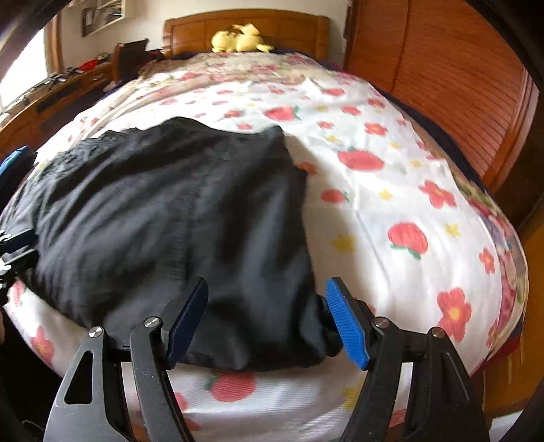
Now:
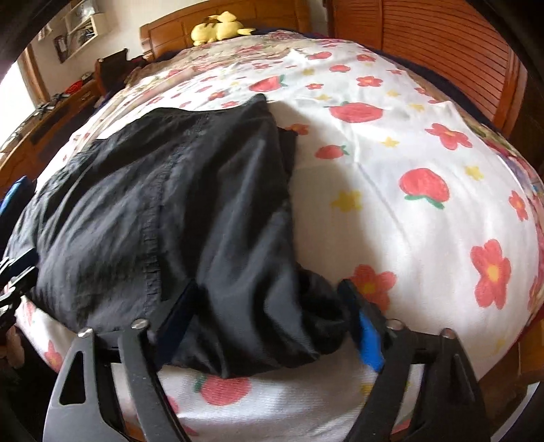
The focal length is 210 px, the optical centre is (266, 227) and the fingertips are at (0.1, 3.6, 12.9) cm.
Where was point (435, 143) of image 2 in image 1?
[424, 201]
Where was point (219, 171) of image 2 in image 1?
[246, 199]
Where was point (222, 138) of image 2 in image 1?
[248, 169]
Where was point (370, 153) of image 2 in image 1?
[368, 203]
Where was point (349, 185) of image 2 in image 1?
[347, 230]
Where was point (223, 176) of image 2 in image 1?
[248, 205]
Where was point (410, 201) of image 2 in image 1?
[395, 250]
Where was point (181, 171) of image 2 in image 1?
[212, 192]
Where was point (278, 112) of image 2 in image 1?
[292, 147]
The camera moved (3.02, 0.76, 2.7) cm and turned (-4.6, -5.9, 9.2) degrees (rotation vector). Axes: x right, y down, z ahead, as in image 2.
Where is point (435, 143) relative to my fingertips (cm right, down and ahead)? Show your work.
In image 1: (424, 201)
Lens distortion: too large to triangulate
Estimated depth ≈ 16.4 cm
Right of the camera ≈ 19.0 cm
Down from the camera ≈ -9.3 cm
From the fingertips = (right, down, depth) − fingertips = (19.0, -9.3, 16.4) − (0.1, 3.6, 12.9) = (18.9, -12.9, 3.5) cm
If I closed now, would that point be between the fingertips? no
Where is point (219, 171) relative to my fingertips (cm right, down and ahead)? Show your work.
In image 1: (246, 199)
Lens distortion: small
Corrected for the turn = (246, 199) rotated by (4.6, 5.9, -9.2) degrees = (262, 184)
Disparity in x = 262 − 219 = 43 px
Pixels from centre = 262 − 266 = -4 px
Depth = (focal length × move right − pixels from centre × move ahead) / disparity = (210 × 3.02 − (-4) × 2.7) / 43 = (634.2 − (-10.8)) / 43 = 645 / 43 = 15.0 cm
Right of the camera ≈ -3.5 cm
Down from the camera ≈ -4.2 cm
From the fingertips = (right, down, depth) − fingertips = (-3.5, -4.2, 15.0) − (0.1, 3.6, 12.9) = (-3.6, -7.8, 2.1) cm
If I closed now, would that point be between the fingertips? no
